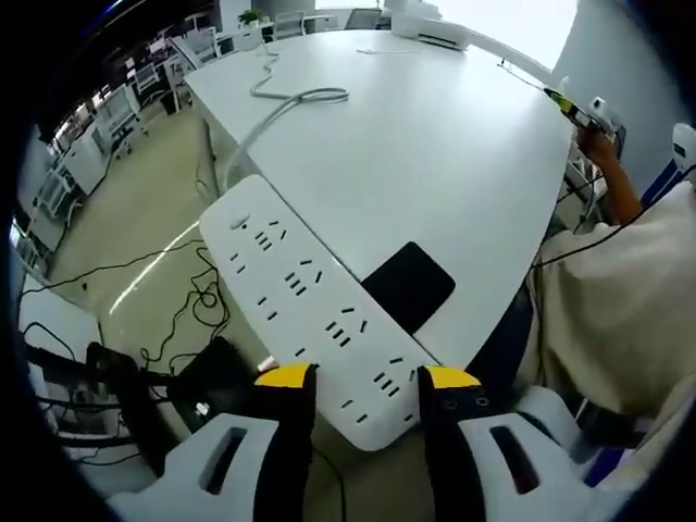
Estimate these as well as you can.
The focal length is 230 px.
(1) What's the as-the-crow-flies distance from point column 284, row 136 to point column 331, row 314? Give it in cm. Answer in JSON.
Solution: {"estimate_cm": 21}
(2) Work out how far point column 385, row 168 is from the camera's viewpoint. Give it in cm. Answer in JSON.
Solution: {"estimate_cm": 21}
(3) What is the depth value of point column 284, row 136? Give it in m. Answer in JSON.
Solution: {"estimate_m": 0.23}
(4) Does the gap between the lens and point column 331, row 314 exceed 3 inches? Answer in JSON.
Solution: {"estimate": true}
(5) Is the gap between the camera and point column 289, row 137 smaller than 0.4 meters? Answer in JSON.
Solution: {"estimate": true}
